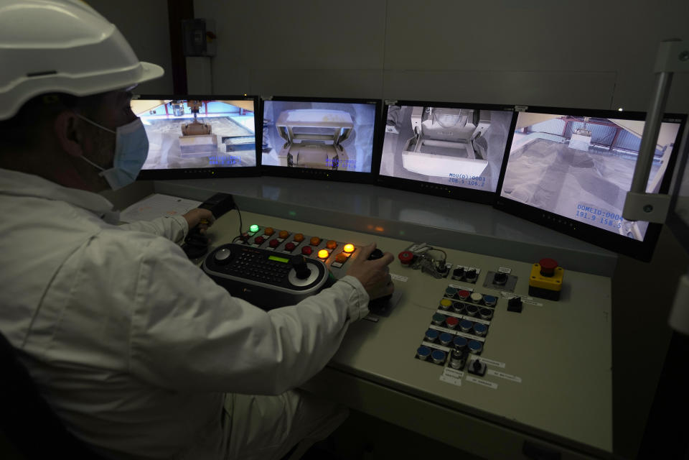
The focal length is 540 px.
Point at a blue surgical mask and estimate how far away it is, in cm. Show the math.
Pixel: (124, 153)
Edge pixels: (117, 189), (137, 118)
Apparent span = √((137 − 117)² + (189 − 118)²) = 74 px
Physical span ≈ 14.3 cm
Depth = focal length × physical span ÷ apparent span = 540 × 14.3 ÷ 74 = 104.4 cm
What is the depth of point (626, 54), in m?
1.504
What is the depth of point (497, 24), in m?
1.636
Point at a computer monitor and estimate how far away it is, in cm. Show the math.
Pixel: (586, 173)
Edge pixels: (505, 160), (667, 186)
Apparent span = √((667 − 505)² + (186 − 160)²) = 164 px
Physical span ≈ 40.0 cm
Depth = focal length × physical span ÷ apparent span = 540 × 40.0 ÷ 164 = 131.7 cm
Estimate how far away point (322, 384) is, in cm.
106.5
